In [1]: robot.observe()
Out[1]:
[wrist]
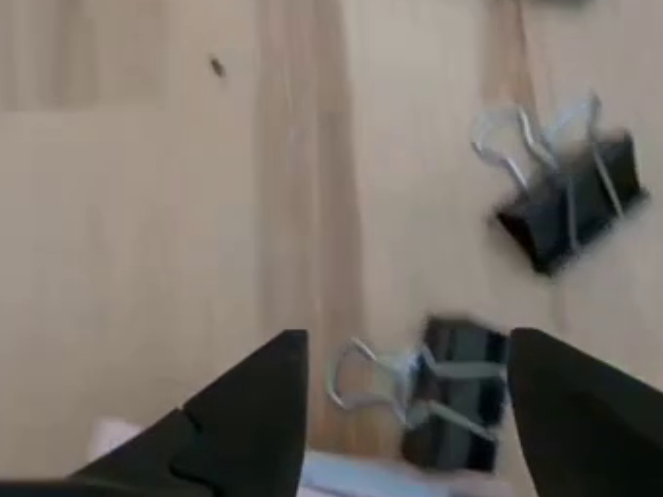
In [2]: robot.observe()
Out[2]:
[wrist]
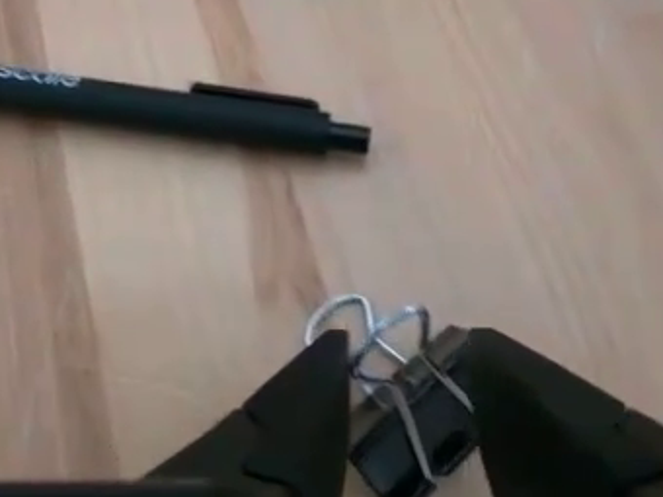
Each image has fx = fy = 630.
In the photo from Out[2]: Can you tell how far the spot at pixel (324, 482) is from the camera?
7.7 cm

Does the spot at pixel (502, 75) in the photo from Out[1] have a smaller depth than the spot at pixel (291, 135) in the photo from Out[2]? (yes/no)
No

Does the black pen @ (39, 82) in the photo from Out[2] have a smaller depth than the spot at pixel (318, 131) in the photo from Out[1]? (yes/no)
Yes

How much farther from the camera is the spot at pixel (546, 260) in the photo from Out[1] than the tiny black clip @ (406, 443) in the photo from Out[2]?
2.8 cm

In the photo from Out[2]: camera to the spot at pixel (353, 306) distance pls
13.3 cm

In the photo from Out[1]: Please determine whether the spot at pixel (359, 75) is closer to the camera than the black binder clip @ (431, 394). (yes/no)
No

